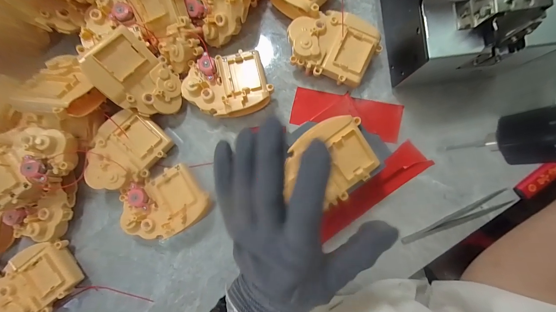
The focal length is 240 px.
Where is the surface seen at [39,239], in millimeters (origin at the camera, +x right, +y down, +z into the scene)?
(-280, 98, 287)

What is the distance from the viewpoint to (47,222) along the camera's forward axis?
0.28 m

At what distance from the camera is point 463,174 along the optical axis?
0.29 metres

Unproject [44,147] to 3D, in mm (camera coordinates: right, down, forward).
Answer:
(-249, -9, 261)

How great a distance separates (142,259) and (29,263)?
12.0cm

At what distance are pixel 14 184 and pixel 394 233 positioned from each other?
1.189 ft

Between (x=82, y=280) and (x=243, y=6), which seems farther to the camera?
(x=82, y=280)

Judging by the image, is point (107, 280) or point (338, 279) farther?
point (107, 280)

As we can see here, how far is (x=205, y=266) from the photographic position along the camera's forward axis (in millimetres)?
305

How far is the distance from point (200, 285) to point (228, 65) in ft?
0.88

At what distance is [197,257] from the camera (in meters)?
0.30

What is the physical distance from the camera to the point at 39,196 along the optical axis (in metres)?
0.28

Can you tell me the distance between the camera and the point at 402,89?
30.0 centimetres

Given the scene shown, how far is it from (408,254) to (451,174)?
10.8 cm

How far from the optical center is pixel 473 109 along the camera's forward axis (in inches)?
11.69

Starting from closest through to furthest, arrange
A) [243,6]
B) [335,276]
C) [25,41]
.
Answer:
[335,276], [243,6], [25,41]

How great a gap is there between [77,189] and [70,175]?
0.02 metres

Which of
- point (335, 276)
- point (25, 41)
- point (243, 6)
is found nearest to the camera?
point (335, 276)

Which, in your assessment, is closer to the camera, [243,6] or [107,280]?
[243,6]

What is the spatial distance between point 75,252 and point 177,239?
13.5cm

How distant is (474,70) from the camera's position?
26.3 cm

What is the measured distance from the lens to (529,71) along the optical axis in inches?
11.42

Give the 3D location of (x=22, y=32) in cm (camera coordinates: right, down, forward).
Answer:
(-31.2, -15.1, 29.9)
